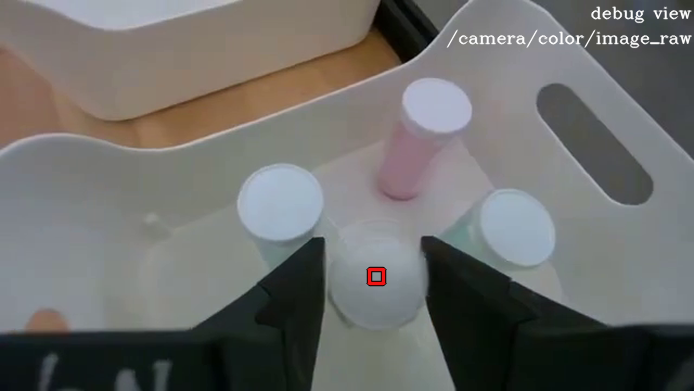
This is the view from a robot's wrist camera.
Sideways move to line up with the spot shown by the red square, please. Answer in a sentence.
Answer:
To be in line with the spot shown by the red square, the fingertips should slide 0.2 centimeters left.
